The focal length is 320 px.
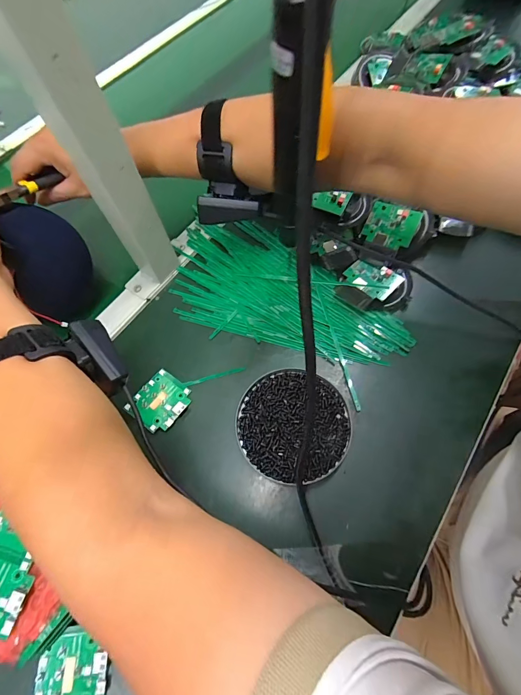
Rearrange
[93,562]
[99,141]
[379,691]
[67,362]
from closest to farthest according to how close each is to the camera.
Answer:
[379,691] < [93,562] < [67,362] < [99,141]

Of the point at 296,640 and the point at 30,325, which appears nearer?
the point at 296,640

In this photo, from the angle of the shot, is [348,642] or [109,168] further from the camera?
[109,168]

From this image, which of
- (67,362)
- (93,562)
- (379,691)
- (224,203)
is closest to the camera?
(379,691)

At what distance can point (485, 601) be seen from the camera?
0.209m

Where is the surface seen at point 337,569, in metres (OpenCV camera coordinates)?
(0.068, 0.194, 0.282)

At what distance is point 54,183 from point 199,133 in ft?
0.577

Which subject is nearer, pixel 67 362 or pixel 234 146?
pixel 67 362

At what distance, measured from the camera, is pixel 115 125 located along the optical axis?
0.272 metres

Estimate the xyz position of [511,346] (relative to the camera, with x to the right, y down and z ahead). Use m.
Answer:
(0.287, -0.001, 0.368)

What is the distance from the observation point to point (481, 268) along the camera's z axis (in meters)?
0.420

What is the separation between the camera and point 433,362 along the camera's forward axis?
1.194 feet

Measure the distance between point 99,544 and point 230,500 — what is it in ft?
0.826

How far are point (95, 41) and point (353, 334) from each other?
4.663 feet

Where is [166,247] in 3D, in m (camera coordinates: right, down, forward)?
(-0.117, -0.123, 0.400)

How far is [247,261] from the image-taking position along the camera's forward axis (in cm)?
42.9

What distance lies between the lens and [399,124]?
26.5cm

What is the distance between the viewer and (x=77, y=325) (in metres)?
0.284

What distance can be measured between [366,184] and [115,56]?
54.77 inches

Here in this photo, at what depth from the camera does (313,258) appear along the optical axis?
16.38 inches

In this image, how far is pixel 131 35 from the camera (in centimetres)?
111.9

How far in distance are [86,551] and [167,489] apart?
60mm

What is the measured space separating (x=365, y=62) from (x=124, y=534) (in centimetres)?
67.8
